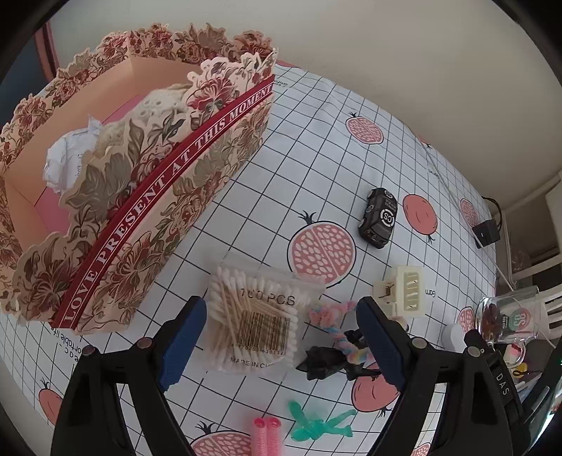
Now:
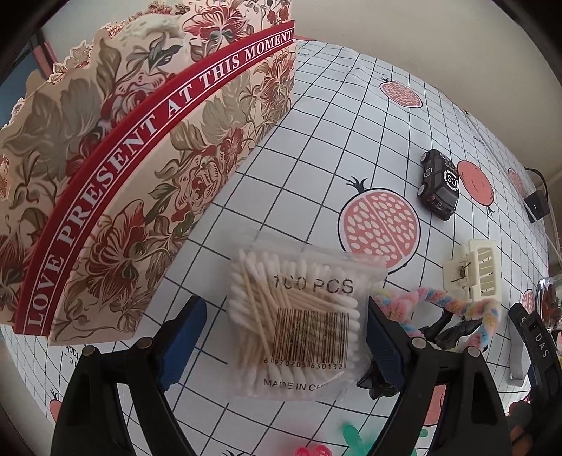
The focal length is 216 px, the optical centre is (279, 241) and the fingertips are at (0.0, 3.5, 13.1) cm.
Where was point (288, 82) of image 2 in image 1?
[262, 126]
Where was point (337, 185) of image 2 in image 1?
[290, 217]
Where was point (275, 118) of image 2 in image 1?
[247, 156]
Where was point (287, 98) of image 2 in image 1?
[260, 138]
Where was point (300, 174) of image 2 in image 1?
[262, 207]
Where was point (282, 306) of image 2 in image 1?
[246, 309]
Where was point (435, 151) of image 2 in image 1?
[380, 190]
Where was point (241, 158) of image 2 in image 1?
[217, 190]
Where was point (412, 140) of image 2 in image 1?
[363, 177]
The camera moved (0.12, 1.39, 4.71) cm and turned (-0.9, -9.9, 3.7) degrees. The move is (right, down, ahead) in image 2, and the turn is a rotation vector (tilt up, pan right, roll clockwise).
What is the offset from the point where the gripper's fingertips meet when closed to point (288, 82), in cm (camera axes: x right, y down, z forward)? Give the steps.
Same point in image 1: (262, 126)
Lens distortion: too large to triangulate
Depth ≈ 13.9 cm
Right of the camera ≈ 0.7 cm
Down from the camera ≈ -12.8 cm
Offset = (right, down, depth) − fingertips = (0.7, -12.8, 13.9) − (0.0, 3.5, 13.1) = (0.7, -16.3, 0.8) cm
If I closed now, would that point be between the fingertips? no
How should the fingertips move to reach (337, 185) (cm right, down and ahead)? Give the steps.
Same point in image 1: (290, 217)
Lens distortion: too large to triangulate
Depth ≈ 14.9 cm
Right of the camera ≈ 4.1 cm
Down from the camera ≈ -4.1 cm
Offset = (right, down, depth) − fingertips = (4.1, -4.1, 14.9) − (0.0, 3.5, 13.1) = (4.1, -7.6, 1.8) cm
If I closed now, would that point be between the fingertips? no
